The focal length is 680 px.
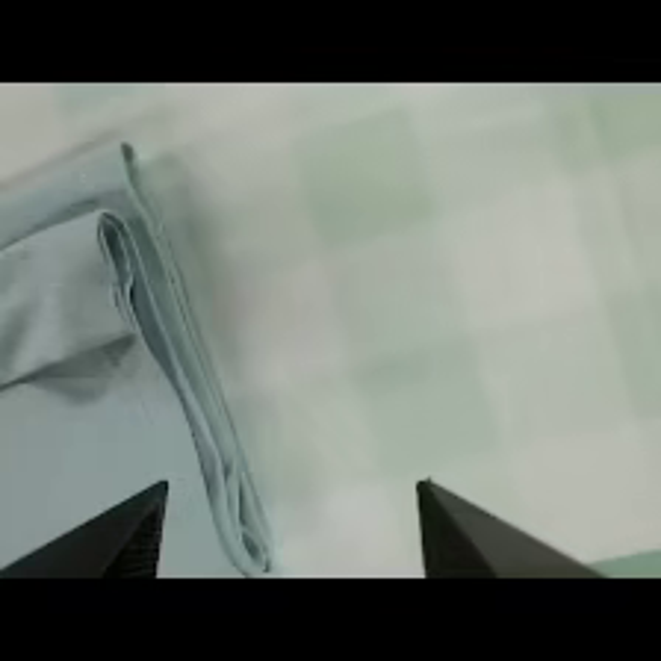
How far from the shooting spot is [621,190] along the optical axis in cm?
20.9

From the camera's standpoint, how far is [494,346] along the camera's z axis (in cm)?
21.9

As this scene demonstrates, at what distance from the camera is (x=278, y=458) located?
0.787ft

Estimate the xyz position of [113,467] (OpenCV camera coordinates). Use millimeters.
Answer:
(-66, 38, 260)

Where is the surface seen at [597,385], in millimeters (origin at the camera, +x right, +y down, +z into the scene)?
(96, 5, 210)

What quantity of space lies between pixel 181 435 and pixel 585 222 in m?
0.155

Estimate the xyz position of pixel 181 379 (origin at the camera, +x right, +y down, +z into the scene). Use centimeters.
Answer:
(-3.9, 0.4, 25.0)

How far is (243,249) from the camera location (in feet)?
0.792

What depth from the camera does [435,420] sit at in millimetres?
224

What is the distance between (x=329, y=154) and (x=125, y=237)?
3.15 inches

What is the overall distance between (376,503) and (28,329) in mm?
147

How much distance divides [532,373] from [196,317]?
11.8cm

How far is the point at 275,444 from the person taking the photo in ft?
0.789

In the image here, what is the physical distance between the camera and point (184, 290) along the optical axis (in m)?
0.248

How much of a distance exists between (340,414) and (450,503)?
64 millimetres

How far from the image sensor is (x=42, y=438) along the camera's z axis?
268 mm

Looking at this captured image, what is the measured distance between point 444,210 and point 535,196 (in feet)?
0.093

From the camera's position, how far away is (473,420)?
8.69 inches
